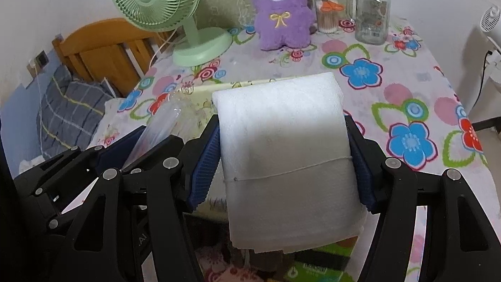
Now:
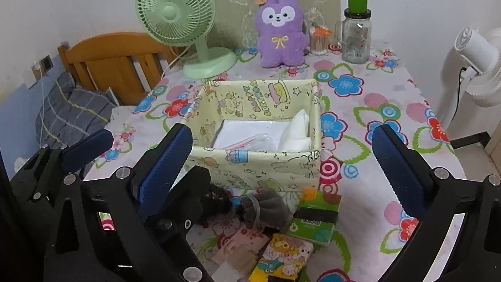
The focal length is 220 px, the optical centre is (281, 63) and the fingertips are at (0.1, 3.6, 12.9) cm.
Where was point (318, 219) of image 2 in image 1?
[324, 265]
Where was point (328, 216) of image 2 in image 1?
[337, 263]
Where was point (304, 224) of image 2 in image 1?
[305, 270]
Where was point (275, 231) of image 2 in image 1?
[270, 274]
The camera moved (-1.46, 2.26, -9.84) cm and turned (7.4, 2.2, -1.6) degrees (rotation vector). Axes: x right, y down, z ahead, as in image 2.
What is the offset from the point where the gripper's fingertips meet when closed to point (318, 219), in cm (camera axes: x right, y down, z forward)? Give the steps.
Same point in image 1: (324, 265)
Lens distortion: too large to triangulate
Estimated depth ≈ 21.4 cm
Right of the camera ≈ 4.5 cm
Down from the camera ≈ 18.9 cm
From the fingertips = (right, down, depth) - fingertips = (4.5, 18.9, 21.4) - (0.1, 3.6, 12.9) = (4.4, 15.3, 8.5) cm
Would closing now pinch that exact spot? no
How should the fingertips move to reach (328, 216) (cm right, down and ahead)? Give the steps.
Same point in image 1: (337, 263)
Lens distortion: too large to triangulate
Estimated depth ≈ 21.6 cm
Right of the camera ≈ 5.7 cm
Down from the camera ≈ 18.7 cm
From the fingertips = (right, down, depth) - fingertips = (5.7, 18.7, 21.6) - (0.1, 3.6, 12.9) = (5.6, 15.1, 8.7) cm
Would closing now pinch that exact spot? no
